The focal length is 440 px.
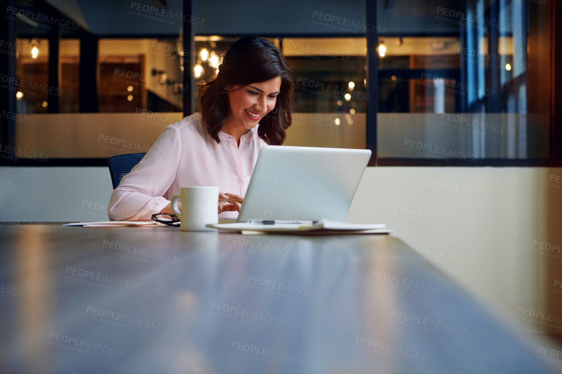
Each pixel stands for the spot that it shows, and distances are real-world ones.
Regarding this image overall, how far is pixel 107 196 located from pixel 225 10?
2378 millimetres

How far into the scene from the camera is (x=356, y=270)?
1.79 ft

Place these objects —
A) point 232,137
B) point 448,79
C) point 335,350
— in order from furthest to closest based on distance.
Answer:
point 448,79, point 232,137, point 335,350

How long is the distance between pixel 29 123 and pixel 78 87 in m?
0.92

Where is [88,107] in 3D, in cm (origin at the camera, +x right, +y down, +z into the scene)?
(-177, -74, 409)

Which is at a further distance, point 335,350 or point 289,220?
point 289,220

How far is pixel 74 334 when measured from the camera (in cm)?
28

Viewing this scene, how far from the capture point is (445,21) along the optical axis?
4059 millimetres

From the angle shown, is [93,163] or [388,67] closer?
[93,163]

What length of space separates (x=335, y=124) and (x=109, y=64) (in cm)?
234

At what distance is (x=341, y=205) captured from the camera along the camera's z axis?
1.26m

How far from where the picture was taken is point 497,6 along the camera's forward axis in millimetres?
3484

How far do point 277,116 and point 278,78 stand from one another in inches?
10.5

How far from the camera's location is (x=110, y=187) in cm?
295

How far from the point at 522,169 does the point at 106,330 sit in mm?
3092

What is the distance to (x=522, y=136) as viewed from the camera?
3.18 m

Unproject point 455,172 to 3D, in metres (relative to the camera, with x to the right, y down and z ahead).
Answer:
(1.13, -0.09, 2.88)

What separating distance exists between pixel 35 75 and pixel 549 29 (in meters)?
4.02

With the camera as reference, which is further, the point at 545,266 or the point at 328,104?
the point at 328,104

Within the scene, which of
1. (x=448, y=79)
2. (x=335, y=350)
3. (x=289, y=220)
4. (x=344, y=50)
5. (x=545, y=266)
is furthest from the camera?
(x=344, y=50)

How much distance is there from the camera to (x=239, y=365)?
0.78 feet

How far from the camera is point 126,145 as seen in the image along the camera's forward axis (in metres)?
3.31

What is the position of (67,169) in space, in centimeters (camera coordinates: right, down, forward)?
(-141, -11, 292)
